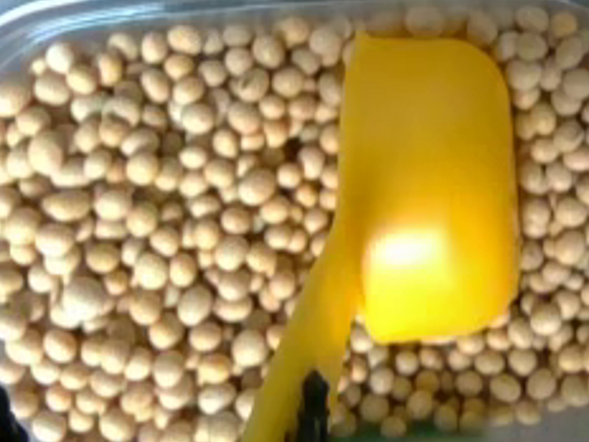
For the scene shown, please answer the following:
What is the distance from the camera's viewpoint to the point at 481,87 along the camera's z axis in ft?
0.509

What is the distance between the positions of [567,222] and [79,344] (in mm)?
102

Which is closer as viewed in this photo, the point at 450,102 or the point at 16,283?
the point at 450,102

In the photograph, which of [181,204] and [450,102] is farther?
[181,204]

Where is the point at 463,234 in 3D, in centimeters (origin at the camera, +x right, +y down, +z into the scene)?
(3.2, 0.3, 15.1)

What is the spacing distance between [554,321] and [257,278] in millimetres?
63

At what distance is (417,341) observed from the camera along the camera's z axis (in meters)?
0.164

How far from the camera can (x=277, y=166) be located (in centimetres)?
17.3

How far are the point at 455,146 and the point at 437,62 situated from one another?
0.69 inches

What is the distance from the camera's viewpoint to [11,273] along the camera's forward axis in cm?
17.4

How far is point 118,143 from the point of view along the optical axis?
16.9 cm

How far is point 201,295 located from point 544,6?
0.298 feet

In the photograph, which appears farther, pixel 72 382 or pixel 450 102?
pixel 72 382

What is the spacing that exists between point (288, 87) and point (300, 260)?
0.036 metres

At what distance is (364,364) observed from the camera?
0.181m

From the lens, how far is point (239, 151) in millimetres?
173

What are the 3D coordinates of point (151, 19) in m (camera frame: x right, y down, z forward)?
(-0.027, -0.040, 0.165)

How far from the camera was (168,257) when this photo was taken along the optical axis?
0.572 feet

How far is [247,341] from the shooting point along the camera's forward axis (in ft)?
0.584

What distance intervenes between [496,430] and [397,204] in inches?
2.32

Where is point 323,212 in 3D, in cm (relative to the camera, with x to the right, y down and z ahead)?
(0.7, -0.2, 17.3)
